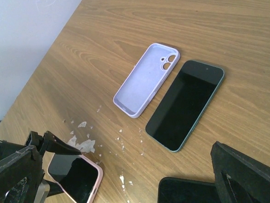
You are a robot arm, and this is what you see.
The jaws are nearer to one of the purple case at (147, 79) and the bare phone at (185, 104), namely the bare phone.
